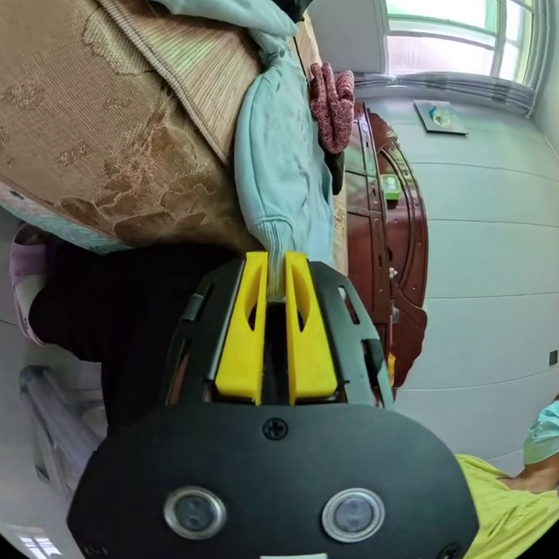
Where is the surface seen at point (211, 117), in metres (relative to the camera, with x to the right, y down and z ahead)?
(-0.072, -0.168, 0.184)

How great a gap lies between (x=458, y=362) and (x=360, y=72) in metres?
3.234

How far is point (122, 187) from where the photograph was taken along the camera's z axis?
16.3 centimetres

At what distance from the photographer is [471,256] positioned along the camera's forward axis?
1390 mm

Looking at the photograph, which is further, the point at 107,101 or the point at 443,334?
the point at 443,334

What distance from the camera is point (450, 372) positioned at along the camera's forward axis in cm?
127.6

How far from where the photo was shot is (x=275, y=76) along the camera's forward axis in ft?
0.994

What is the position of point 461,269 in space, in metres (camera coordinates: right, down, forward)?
(1.447, -0.041, 1.404)

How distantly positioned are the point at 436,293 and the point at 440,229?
54.6cm

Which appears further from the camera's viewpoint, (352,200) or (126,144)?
(352,200)

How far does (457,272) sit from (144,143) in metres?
1.985

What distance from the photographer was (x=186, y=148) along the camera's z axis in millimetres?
173

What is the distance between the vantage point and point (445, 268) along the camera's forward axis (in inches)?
57.23

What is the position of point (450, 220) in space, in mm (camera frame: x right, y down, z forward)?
(1485, -468, 1513)

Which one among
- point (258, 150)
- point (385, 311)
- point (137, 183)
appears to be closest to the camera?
point (137, 183)

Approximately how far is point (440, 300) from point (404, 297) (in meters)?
0.343

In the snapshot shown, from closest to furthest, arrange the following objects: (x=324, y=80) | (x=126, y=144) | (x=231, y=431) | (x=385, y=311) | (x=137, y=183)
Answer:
(x=231, y=431), (x=126, y=144), (x=137, y=183), (x=324, y=80), (x=385, y=311)

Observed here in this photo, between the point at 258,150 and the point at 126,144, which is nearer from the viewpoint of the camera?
the point at 126,144

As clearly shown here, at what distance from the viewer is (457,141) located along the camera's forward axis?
1644 millimetres

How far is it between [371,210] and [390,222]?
25.2 cm

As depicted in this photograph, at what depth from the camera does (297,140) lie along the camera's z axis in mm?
538

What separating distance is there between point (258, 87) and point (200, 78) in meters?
0.164

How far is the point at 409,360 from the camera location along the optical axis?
1.337 metres
